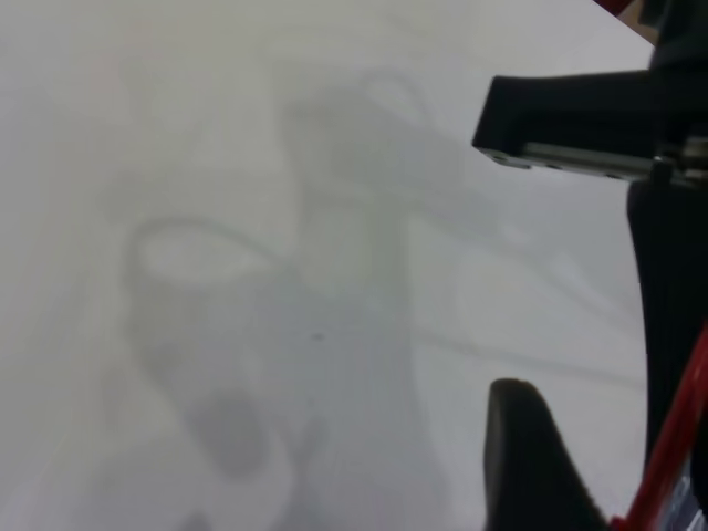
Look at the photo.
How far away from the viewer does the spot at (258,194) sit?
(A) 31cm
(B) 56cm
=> (A)
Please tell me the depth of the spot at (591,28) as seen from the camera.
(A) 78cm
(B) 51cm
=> (B)
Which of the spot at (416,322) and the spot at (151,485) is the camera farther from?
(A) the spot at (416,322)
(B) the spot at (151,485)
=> (A)
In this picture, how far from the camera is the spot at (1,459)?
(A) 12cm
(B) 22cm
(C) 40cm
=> (B)
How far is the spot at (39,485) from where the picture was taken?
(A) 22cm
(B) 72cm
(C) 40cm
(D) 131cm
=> (A)
